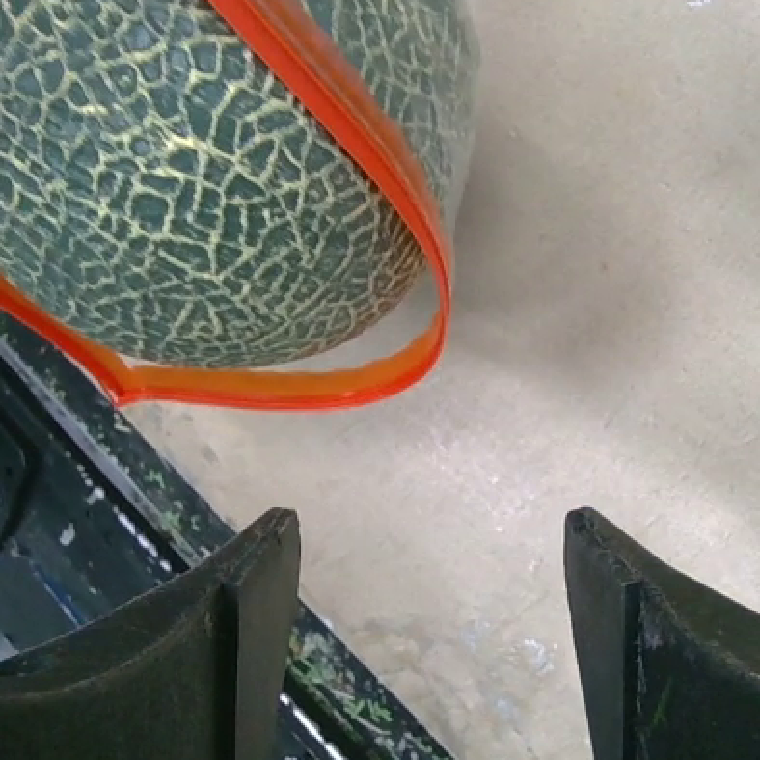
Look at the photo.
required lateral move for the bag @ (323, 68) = left
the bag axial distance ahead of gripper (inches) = 2
